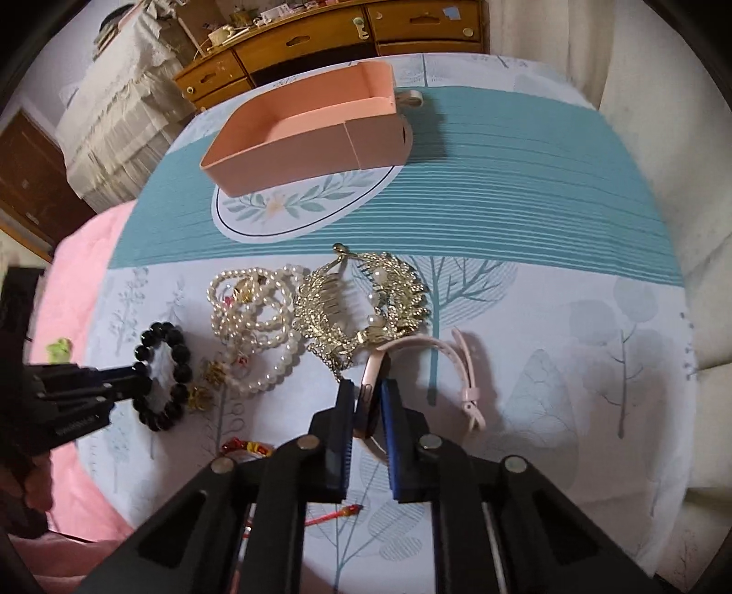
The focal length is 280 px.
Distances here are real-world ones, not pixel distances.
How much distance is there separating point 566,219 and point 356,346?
0.164 meters

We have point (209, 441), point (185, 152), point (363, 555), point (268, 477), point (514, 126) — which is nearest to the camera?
point (268, 477)

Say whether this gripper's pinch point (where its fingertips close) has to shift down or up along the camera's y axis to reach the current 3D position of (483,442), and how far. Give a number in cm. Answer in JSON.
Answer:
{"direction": "down", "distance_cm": 2.8}

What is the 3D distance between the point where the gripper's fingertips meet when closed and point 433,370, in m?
0.036

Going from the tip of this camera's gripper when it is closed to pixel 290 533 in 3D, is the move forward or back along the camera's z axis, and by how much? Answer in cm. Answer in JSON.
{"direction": "back", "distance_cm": 8.5}

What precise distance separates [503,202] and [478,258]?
0.050 metres

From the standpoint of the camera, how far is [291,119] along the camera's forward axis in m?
0.252

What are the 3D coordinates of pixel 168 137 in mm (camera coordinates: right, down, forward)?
(-907, -813, 840)

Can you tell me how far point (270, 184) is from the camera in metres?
0.214

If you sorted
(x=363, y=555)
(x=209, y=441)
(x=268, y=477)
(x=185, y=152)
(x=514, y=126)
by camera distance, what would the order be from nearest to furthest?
(x=268, y=477)
(x=363, y=555)
(x=209, y=441)
(x=514, y=126)
(x=185, y=152)

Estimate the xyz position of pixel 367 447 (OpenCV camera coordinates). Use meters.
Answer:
(0.000, 0.065, 0.126)

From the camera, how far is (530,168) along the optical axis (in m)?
0.165

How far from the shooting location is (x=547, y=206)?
153 mm

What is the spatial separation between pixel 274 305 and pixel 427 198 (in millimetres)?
124

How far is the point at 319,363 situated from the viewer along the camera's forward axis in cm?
15.5

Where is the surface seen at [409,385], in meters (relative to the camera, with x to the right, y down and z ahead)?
(0.022, 0.037, 0.140)

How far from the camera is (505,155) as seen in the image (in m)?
0.174

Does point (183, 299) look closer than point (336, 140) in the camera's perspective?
No

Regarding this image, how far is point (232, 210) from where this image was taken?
221 mm

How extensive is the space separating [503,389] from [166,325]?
242mm

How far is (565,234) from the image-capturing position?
14.4cm

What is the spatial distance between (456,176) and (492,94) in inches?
6.07

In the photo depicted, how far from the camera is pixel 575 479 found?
3.91 inches

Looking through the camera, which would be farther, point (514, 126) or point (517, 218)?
point (514, 126)

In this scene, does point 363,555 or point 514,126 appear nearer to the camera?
point 363,555

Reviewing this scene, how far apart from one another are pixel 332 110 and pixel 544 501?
33.9 centimetres

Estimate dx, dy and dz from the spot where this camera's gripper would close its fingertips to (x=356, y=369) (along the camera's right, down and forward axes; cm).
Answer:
(-0.7, -0.7, 2.0)
